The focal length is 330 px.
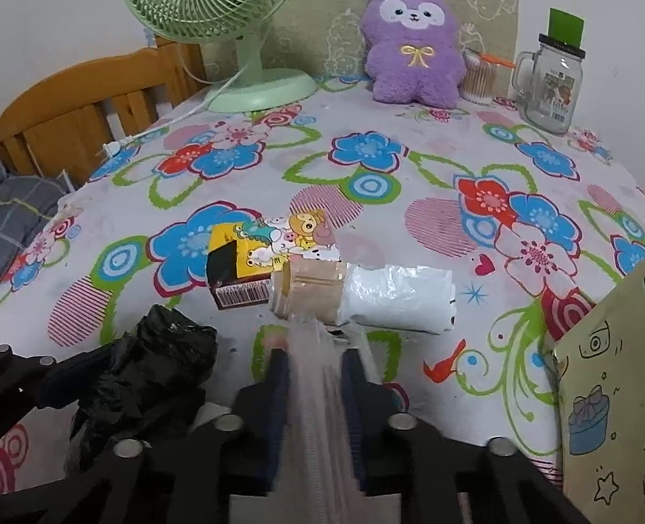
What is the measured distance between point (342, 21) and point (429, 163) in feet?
1.162

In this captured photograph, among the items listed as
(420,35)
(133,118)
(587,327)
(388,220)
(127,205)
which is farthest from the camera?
(133,118)

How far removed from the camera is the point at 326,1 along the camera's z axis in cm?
41.7

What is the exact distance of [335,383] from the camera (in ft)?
0.404

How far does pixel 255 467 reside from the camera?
63mm

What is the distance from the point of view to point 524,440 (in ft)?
0.389

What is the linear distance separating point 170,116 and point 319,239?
39.2 centimetres

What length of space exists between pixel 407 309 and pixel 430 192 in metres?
0.132

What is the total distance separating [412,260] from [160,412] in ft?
0.537

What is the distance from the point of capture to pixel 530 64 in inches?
13.49

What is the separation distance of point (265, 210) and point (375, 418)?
18.9 centimetres

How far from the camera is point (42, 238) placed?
24.1cm

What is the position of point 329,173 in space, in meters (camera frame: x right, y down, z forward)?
(0.006, -0.076, 0.275)

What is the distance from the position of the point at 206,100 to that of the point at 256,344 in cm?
39.1

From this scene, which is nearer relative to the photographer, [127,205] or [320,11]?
[127,205]

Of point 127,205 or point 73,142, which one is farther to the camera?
point 73,142

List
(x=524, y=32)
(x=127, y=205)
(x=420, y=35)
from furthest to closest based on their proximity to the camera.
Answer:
(x=524, y=32) > (x=420, y=35) > (x=127, y=205)

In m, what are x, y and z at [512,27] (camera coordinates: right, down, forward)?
(0.320, -0.395, 0.374)

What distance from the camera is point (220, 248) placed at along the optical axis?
0.181 metres

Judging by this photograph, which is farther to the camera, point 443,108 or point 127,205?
point 443,108

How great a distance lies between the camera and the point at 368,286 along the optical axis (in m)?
0.160

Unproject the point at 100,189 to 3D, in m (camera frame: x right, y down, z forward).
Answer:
(-0.241, -0.082, 0.293)

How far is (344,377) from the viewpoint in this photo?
0.353ft
